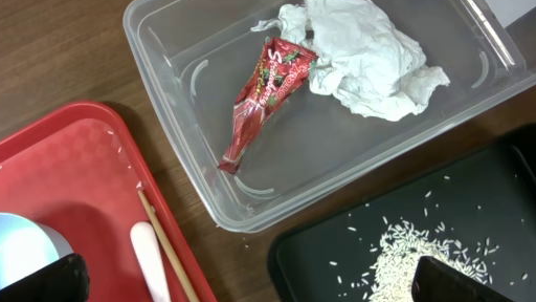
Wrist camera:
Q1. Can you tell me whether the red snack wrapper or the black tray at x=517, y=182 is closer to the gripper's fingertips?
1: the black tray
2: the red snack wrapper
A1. 2

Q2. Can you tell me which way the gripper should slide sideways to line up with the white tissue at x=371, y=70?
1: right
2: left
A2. 1

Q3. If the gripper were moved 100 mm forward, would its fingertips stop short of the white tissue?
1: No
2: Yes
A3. 2

